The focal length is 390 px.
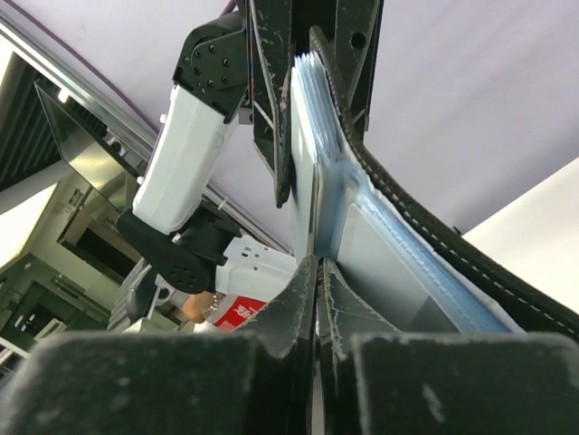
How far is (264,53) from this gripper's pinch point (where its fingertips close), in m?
0.10

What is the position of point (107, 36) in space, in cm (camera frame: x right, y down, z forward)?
(-31.3, -31.1, 69.8)

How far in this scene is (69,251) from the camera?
4.64 metres

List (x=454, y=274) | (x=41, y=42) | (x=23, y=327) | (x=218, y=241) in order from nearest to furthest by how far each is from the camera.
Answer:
1. (x=454, y=274)
2. (x=218, y=241)
3. (x=41, y=42)
4. (x=23, y=327)

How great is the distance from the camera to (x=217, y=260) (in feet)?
1.50

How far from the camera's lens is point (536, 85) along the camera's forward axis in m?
0.57

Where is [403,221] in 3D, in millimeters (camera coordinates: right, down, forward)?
(29, 1, 98)

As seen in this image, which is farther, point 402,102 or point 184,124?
point 402,102

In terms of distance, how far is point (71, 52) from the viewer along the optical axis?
0.73 m

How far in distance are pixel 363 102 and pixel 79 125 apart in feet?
1.82

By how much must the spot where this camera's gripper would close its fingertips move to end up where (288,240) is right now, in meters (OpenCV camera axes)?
(-0.012, 0.032, 0.685)

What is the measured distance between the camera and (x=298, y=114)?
0.14 metres

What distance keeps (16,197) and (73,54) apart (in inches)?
157.33

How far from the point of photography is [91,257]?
4661 millimetres

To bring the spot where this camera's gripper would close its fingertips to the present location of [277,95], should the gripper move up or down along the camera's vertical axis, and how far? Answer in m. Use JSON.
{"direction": "up", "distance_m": 0.073}

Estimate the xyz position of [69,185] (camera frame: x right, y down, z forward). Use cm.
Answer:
(-246.9, -36.0, 459.4)

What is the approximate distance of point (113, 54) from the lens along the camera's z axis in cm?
71.4

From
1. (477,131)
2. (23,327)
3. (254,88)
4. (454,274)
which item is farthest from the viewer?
(23,327)

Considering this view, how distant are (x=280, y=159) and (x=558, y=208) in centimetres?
52.7

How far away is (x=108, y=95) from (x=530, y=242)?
76.4 centimetres

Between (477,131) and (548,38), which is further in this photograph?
(477,131)

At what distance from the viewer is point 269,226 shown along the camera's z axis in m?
0.83

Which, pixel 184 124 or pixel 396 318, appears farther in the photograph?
pixel 184 124

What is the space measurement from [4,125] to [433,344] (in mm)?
4174

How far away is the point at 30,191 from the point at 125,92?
4.06 meters

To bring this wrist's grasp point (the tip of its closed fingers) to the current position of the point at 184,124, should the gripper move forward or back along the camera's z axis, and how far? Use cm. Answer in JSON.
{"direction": "forward", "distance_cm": 21.2}

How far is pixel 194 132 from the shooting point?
1.198 ft
